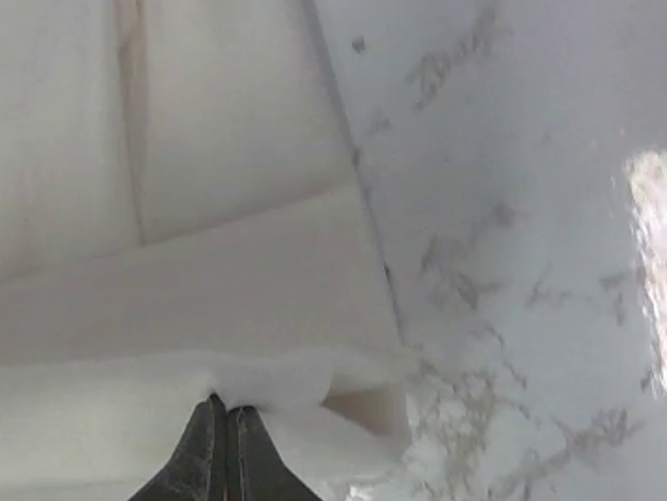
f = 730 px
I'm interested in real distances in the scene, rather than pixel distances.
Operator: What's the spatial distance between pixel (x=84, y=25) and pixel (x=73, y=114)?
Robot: about 1.4 inches
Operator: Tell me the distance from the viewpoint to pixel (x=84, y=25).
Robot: about 11.2 inches
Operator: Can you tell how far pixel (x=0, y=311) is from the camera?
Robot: about 12.7 inches
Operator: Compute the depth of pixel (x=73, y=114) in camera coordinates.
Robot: about 11.6 inches
